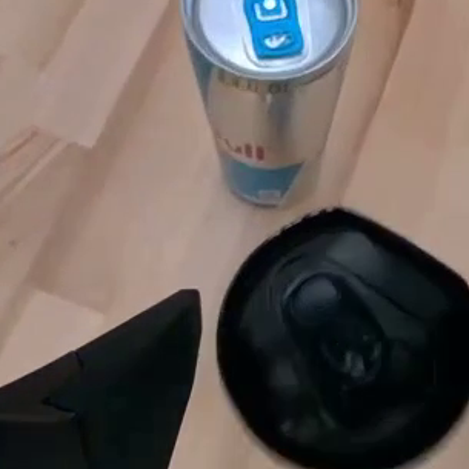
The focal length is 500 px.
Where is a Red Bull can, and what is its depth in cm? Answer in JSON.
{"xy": [268, 66], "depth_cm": 14.0}
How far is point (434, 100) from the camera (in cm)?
29.0
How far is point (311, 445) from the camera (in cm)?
9.7
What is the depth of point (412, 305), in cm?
10.3
